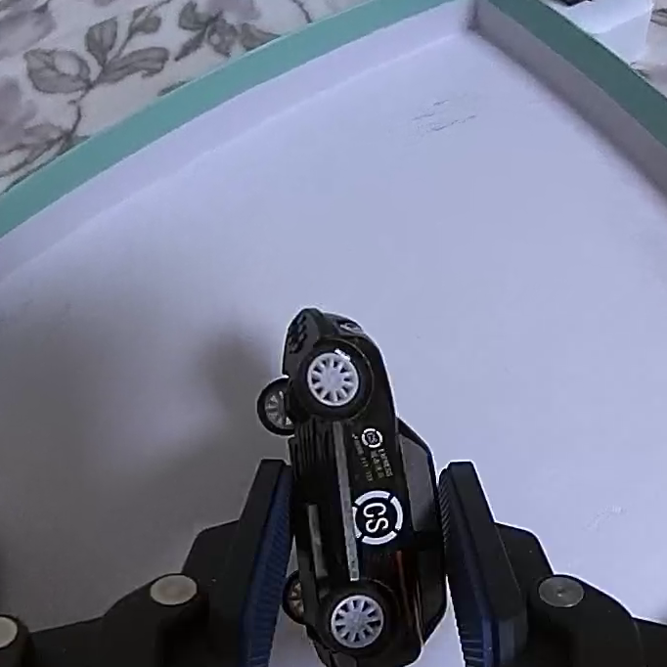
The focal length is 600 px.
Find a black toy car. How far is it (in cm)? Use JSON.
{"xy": [367, 590], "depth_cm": 9.7}
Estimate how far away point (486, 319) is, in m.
0.171
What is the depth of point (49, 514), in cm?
15.6
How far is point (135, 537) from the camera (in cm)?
15.1
